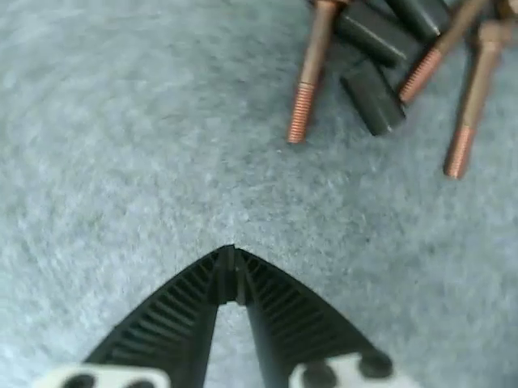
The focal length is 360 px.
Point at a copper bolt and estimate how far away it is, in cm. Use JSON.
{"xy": [495, 34], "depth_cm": 16.6}
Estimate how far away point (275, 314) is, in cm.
9.7
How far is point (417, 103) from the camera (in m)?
0.187
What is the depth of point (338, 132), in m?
0.190
